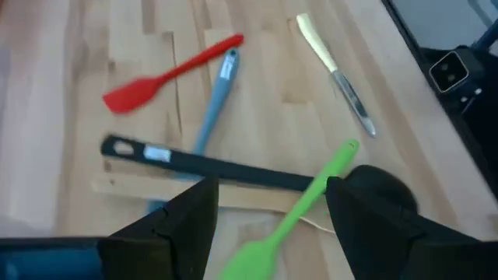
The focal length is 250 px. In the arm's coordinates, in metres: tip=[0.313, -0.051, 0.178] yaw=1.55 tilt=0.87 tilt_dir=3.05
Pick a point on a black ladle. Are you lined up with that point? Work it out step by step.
Black ladle: at (257, 178)
Going straight down, the gripper lands at: (248, 241)
Error right in the image ~ 0.008 m
Error up in the image ~ 0.060 m
Image right, in the arm's axes = (cos(yaw), sin(yaw)) = (cos(1.55), sin(1.55)) = (0.021, 1.000)
Image up, in the arm's axes = (-sin(yaw), cos(yaw)) = (-1.000, 0.021)
Move = error right * image right + error up * image up = 0.008 * (0.021, 1.000) + 0.060 * (-1.000, 0.021) = (-0.060, 0.009) m
Target = tip + move = (0.313, -0.051) + (-0.060, 0.009) = (0.253, -0.042) m
Length of the move = sqrt((-0.060)**2 + 0.009**2) = 0.061 m
Lined up (within 0.02 m)? 0.061 >= 0.02, so no
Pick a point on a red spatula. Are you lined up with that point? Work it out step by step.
Red spatula: at (168, 74)
Going straight down, the gripper lands at: (248, 241)
Error right in the image ~ -0.107 m
Error up in the image ~ 0.202 m
Image right, in the arm's axes = (cos(yaw), sin(yaw)) = (cos(1.55), sin(1.55)) = (0.021, 1.000)
Image up, in the arm's axes = (-sin(yaw), cos(yaw)) = (-1.000, 0.021)
Move = error right * image right + error up * image up = -0.107 * (0.021, 1.000) + 0.202 * (-1.000, 0.021) = (-0.204, -0.103) m
Target = tip + move = (0.313, -0.051) + (-0.204, -0.103) = (0.109, -0.154) m
Length of the move = sqrt((-0.204)**2 + (-0.103)**2) = 0.229 m
Lined up (within 0.02 m)? 0.229 >= 0.02, so no
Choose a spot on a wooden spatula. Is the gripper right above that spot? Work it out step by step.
Wooden spatula: at (137, 189)
Going straight down, the gripper lands at: (248, 241)
Error right in the image ~ -0.108 m
Error up in the image ~ 0.042 m
Image right, in the arm's axes = (cos(yaw), sin(yaw)) = (cos(1.55), sin(1.55)) = (0.021, 1.000)
Image up, in the arm's axes = (-sin(yaw), cos(yaw)) = (-1.000, 0.021)
Move = error right * image right + error up * image up = -0.108 * (0.021, 1.000) + 0.042 * (-1.000, 0.021) = (-0.044, -0.107) m
Target = tip + move = (0.313, -0.051) + (-0.044, -0.107) = (0.269, -0.158) m
Length of the move = sqrt((-0.044)**2 + (-0.107)**2) = 0.116 m
Lined up (within 0.02 m)? 0.116 >= 0.02, so no
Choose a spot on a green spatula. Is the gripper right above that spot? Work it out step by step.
Green spatula: at (299, 204)
Going straight down, the gripper lands at: (248, 241)
Error right in the image ~ 0.050 m
Error up in the image ~ 0.033 m
Image right, in the arm's axes = (cos(yaw), sin(yaw)) = (cos(1.55), sin(1.55)) = (0.021, 1.000)
Image up, in the arm's axes = (-sin(yaw), cos(yaw)) = (-1.000, 0.021)
Move = error right * image right + error up * image up = 0.050 * (0.021, 1.000) + 0.033 * (-1.000, 0.021) = (-0.032, 0.051) m
Target = tip + move = (0.313, -0.051) + (-0.032, 0.051) = (0.281, 0.000) m
Length of the move = sqrt((-0.032)**2 + 0.051**2) = 0.060 m
Lined up (within 0.02 m)? 0.060 >= 0.02, so no
